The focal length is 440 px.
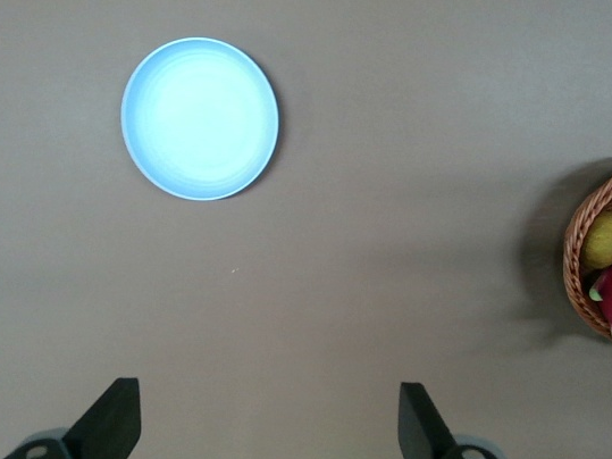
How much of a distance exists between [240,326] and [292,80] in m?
0.348

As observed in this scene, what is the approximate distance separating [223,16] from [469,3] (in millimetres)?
303

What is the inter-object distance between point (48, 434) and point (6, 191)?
38.9 cm

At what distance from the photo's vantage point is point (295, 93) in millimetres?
569

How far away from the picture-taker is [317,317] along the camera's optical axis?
0.629 metres

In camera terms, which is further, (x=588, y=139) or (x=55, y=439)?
(x=588, y=139)

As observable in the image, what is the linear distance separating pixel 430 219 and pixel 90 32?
0.506 metres

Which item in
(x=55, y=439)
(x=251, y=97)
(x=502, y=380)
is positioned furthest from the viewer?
(x=502, y=380)

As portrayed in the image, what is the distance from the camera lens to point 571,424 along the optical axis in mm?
650

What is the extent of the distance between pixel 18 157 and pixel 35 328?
25.4 cm

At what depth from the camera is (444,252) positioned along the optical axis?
1.985 ft

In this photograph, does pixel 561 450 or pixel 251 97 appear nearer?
pixel 251 97

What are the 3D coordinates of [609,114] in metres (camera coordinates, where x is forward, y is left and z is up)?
(0.563, -0.383, 0.146)

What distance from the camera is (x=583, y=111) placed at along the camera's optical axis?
1.850 feet

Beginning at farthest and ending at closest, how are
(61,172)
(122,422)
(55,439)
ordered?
(61,172)
(122,422)
(55,439)

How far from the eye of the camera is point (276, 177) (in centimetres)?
59.0

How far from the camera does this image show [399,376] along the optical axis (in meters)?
0.644

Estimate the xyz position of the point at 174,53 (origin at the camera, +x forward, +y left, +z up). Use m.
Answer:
(0.549, 0.164, 0.219)

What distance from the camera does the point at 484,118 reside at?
22.39 inches

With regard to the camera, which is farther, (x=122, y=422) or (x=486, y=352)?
(x=486, y=352)

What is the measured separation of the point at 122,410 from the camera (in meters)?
0.134

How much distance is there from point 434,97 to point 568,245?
24.6 cm

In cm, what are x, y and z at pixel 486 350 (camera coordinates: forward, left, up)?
(63.2, -26.0, -17.5)
